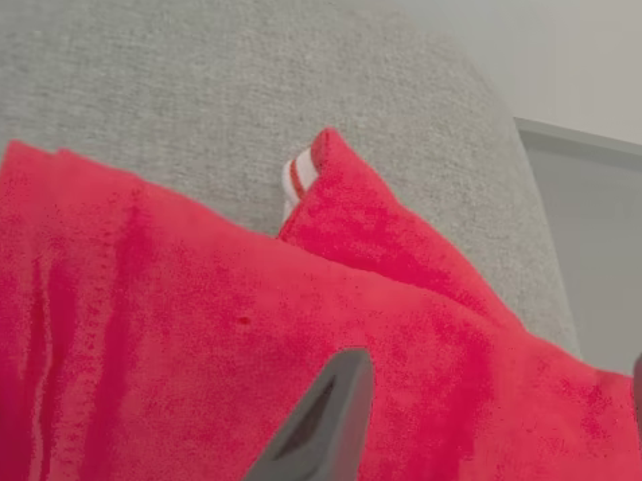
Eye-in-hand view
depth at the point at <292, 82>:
11.6 inches
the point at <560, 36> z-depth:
24.9 inches
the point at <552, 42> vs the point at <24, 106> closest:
the point at <24, 106>
